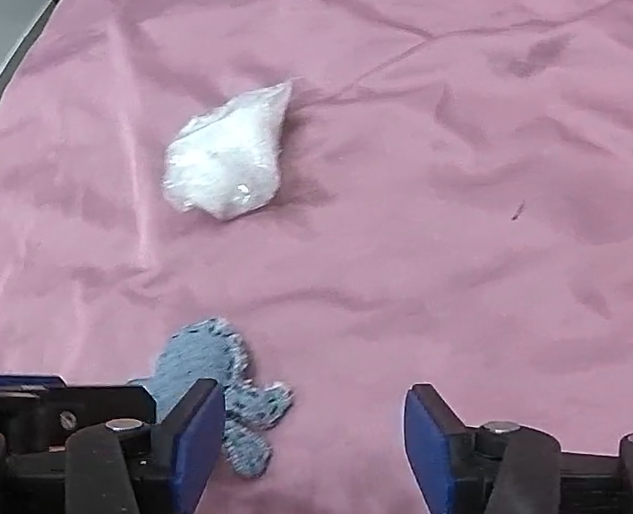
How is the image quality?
Slightly soft and grainy, but evenly lit.
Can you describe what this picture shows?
A gripper with two dark, blue-padded jaws is over a pink cloth, with a blue knitted-looking item beside the left jaw and a crumpled white plastic-wrapped bundle farther away.
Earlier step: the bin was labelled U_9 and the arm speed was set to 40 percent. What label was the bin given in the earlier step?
The bin was labelled U_9.
What is the distance between the camera and the white bag near (225, 164)? Use a full sentence.
The estimated depth of the white bag near (225, 164) from the camera is 0.309 metres.
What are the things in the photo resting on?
They are resting on a wrinkled pink cloth.
How far away does pixel (175, 338) sit from the point where this was shot? Use a full sentence.
In this image, the depth of pixel (175, 338) is roughly 0.286 metres.
